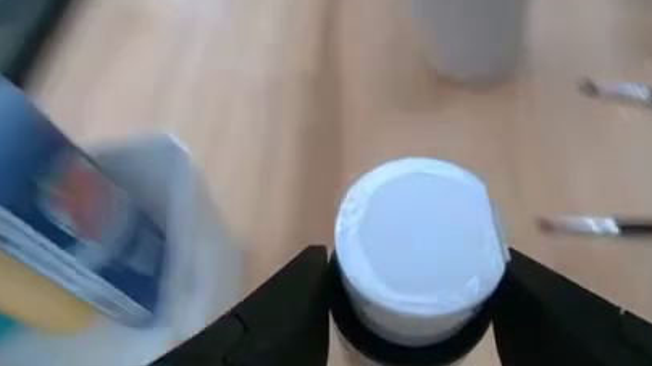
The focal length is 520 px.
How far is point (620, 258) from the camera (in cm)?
24.7
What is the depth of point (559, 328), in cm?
7.3
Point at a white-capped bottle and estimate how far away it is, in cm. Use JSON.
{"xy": [415, 258], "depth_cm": 8.0}
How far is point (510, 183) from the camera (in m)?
0.283
